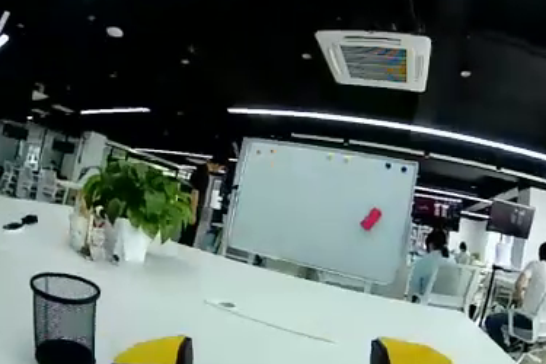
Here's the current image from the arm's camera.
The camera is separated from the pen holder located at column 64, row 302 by 24.7 centimetres.
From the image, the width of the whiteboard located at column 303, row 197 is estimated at 59.5 centimetres.
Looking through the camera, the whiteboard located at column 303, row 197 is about 153.1 centimetres away.
